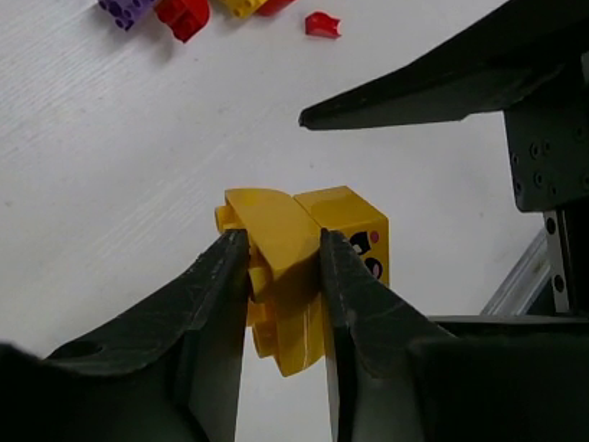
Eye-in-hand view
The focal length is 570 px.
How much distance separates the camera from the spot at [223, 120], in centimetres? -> The camera is 45.0 centimetres from the spot at [223, 120].
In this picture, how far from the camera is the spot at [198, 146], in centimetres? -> 44.0 centimetres, roughly.
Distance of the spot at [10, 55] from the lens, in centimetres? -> It's 37.4 centimetres away.
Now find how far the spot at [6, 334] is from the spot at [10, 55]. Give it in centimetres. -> Straight line: 18.6 centimetres.
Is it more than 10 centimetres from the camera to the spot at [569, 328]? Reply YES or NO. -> YES.
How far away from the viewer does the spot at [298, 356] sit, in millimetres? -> Its depth is about 151 millimetres.
